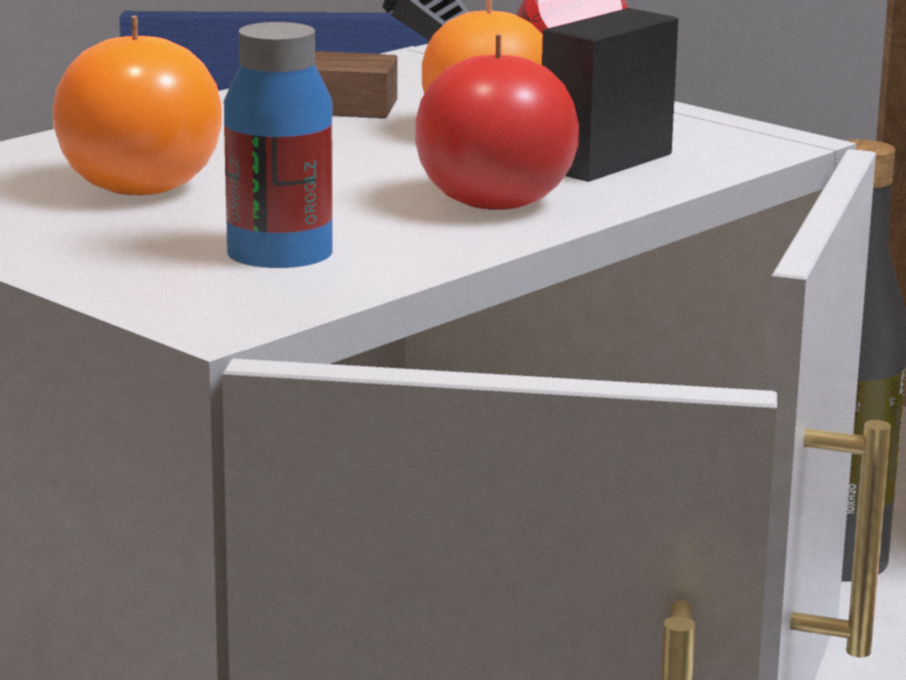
[request] Which object lies further away from the lens, the box @ (617, 87) or the point at (345, 574)?
[reply] The box @ (617, 87)
[request] Distance of the bottle @ (278, 150) from the lens? (Unit: centimetres)
[reply] About 90.6 centimeters
[request] How far does the point at (553, 621) lie from the point of view of this shot? (Unit: centimetres)
[reply] About 83.4 centimeters
